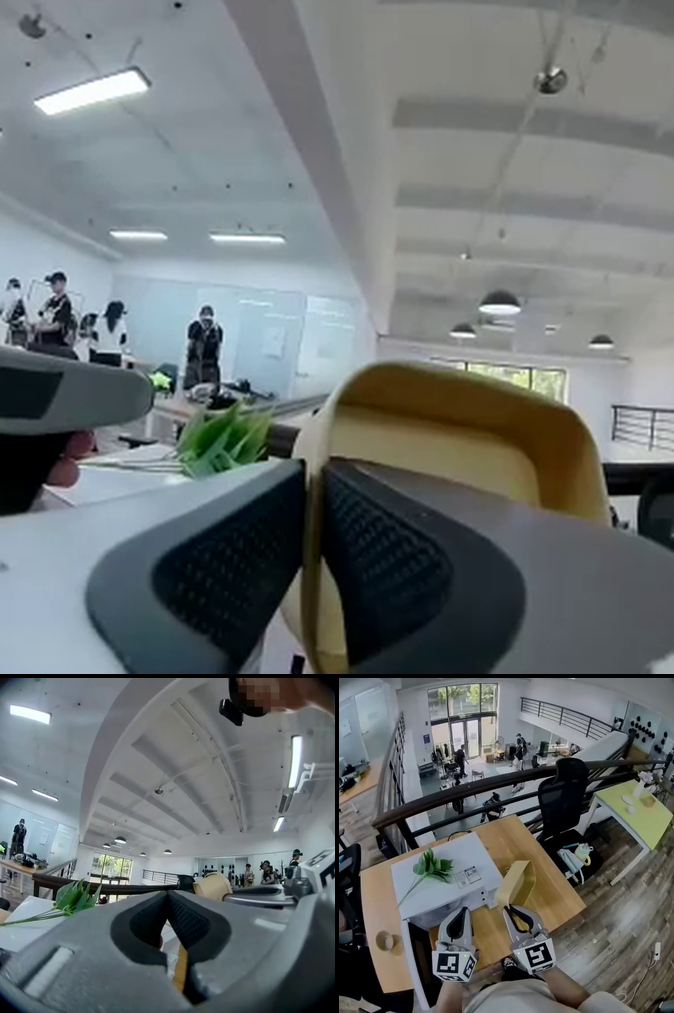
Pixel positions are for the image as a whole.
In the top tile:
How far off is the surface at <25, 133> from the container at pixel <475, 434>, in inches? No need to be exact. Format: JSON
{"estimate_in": 228}
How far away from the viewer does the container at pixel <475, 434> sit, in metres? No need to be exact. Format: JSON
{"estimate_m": 0.17}
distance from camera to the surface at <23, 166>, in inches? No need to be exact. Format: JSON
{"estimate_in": 140}
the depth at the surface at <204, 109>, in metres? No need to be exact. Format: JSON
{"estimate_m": 2.96}
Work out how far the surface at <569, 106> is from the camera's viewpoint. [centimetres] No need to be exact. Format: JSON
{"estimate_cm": 239}
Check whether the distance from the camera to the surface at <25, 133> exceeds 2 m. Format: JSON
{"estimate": true}
